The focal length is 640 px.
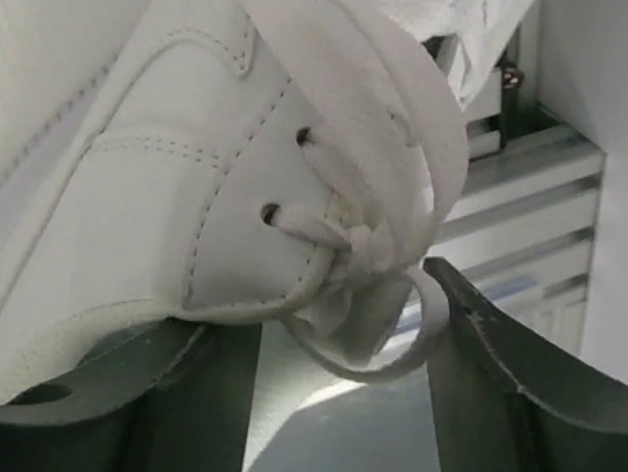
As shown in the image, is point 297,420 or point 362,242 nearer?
point 362,242

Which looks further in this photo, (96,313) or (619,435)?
(96,313)

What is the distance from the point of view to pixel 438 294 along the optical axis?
0.110 m

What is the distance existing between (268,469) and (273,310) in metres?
0.242

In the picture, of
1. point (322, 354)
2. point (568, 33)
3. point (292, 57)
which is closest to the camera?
point (292, 57)

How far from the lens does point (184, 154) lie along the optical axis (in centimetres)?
10.2

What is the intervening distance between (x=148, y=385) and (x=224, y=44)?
0.053 meters

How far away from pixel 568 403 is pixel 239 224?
53 mm

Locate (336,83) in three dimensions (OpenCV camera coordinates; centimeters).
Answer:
(0.3, -2.3, 9.3)

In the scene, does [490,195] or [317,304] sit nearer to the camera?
[317,304]

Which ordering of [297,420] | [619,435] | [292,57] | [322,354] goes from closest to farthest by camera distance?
[619,435], [292,57], [322,354], [297,420]

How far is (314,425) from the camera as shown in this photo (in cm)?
31.1

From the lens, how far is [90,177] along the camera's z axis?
111mm

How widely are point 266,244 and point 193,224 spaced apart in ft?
0.039

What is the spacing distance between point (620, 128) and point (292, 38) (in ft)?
0.638

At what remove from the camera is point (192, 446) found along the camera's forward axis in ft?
0.285

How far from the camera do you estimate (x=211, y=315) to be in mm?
103

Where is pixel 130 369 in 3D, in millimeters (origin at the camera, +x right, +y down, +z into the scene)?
(-24, 17, 86)

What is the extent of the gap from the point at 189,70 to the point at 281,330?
0.054 metres

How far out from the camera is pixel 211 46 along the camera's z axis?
0.102 metres

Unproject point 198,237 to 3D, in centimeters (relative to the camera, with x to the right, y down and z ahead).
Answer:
(-1.8, 0.0, 10.0)

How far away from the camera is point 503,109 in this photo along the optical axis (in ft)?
0.846

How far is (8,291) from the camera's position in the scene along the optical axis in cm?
12.1
